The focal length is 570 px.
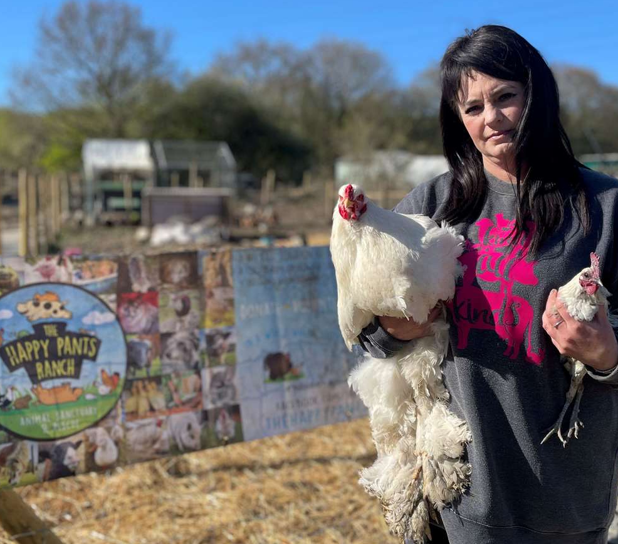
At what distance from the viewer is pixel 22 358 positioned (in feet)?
7.19

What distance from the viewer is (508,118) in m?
1.37

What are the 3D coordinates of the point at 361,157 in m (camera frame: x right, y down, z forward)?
(2.65, -5.78, 29.19)

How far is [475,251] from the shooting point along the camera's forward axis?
1.40 metres

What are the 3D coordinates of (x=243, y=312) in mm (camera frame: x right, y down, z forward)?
(-311, 191, 2710)

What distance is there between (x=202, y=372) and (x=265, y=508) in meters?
1.32

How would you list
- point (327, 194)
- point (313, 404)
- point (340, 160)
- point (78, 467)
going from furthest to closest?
1. point (340, 160)
2. point (327, 194)
3. point (313, 404)
4. point (78, 467)

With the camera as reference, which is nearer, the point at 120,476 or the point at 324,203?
the point at 120,476

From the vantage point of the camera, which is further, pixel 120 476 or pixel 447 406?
pixel 120 476

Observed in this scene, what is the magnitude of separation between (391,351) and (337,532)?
2.11m

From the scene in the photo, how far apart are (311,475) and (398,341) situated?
8.82ft

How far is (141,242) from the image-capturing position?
1683cm

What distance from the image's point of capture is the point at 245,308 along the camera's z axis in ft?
8.92

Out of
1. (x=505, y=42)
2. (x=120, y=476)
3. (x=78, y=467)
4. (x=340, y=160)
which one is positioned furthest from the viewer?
(x=340, y=160)

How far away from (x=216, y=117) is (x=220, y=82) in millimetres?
2758

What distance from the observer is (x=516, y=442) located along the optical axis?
4.36ft

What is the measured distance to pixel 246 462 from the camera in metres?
4.05

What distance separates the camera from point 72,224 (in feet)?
69.3

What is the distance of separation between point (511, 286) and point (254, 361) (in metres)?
1.62

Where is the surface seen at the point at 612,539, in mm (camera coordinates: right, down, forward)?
(1580, 1392, 2957)

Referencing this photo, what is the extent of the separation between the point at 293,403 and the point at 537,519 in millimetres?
1611

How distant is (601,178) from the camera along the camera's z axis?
1.40 m

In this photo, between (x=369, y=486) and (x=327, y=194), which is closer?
(x=369, y=486)
